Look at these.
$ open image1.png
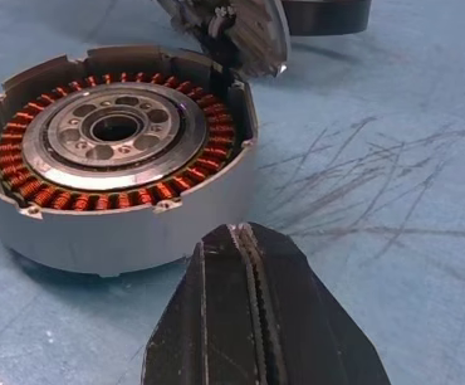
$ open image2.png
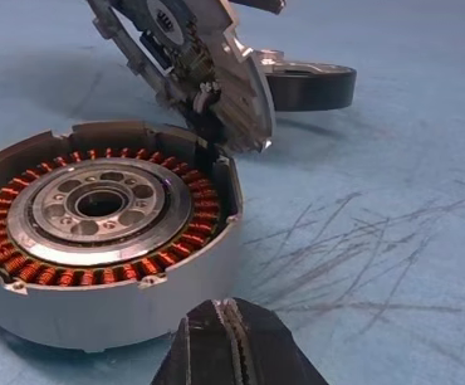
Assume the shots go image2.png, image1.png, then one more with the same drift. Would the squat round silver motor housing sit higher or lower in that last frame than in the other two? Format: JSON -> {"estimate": "higher"}
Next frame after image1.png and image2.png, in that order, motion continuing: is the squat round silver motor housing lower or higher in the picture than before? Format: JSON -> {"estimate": "lower"}
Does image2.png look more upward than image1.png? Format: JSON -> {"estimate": "yes"}
